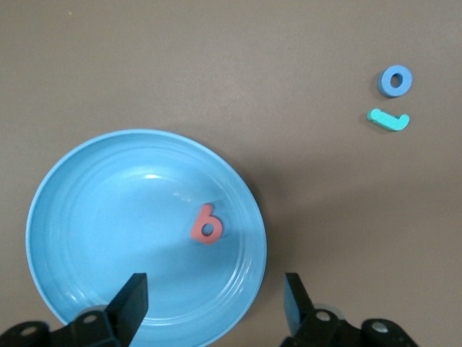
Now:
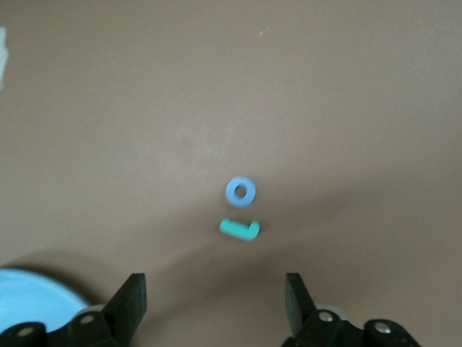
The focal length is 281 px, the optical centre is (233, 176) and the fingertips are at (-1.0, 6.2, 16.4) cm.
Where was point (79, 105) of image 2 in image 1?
out of view
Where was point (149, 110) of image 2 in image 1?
out of view
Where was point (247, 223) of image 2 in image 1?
[397, 115]
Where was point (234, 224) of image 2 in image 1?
[383, 114]
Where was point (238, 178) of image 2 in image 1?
[396, 67]
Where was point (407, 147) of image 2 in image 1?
out of view
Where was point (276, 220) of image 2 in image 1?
[423, 115]
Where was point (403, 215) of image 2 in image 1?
out of view
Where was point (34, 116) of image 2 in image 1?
out of view
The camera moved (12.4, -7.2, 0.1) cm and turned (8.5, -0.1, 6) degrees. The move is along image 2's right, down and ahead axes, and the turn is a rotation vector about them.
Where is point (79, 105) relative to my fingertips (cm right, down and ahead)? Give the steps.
Same point in image 1: out of view, so can't triangulate
Estimated depth ≈ 24.4 cm
Right of the camera ≈ -13.5 cm
Down from the camera ≈ -6.3 cm
Offset = (right, down, depth) - fingertips = (-13.5, -6.3, 24.4) - (-1.0, 6.2, 16.4) = (-12.5, -12.5, 8.0) cm
Between the fingers? no
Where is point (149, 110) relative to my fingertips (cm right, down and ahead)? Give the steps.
Same point in image 1: out of view, so can't triangulate
Estimated depth ≈ 24.4 cm
Right of the camera = (x - centre x) * depth / focal length = (149 - 233) * 24.4 / 281 = -7.3 cm
Down from the camera = (y - centre y) * depth / focal length = (110 - 176) * 24.4 / 281 = -5.7 cm
Offset = (right, down, depth) - fingertips = (-7.3, -5.7, 24.4) - (-1.0, 6.2, 16.4) = (-6.3, -11.9, 8.0) cm
Between the fingers? no
